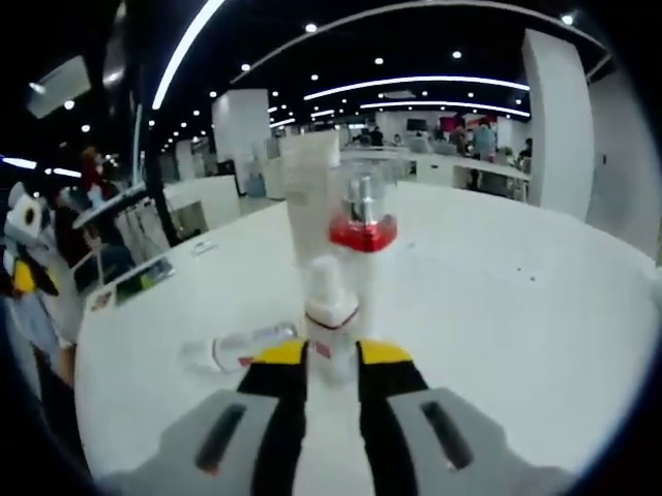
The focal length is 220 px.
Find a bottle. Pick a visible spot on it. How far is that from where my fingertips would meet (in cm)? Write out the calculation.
Where the fingertips would meet: pixel (350, 333), depth ≈ 12.8 cm
Bottle: pixel (332, 305), depth ≈ 11.9 cm
Forward = object depth − fingertip depth = 11.9 − 12.8 = -0.9 cm
Right of the fingertips ≈ -1.1 cm
Down from the fingertips ≈ -2.2 cm
Distance = √(forward² + right² + down²) = √((-0.9)² + (-1.1)² + (-2.2)²) = 2.6 cm
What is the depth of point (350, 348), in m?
0.132
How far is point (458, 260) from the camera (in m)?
0.304
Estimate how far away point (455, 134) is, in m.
3.290
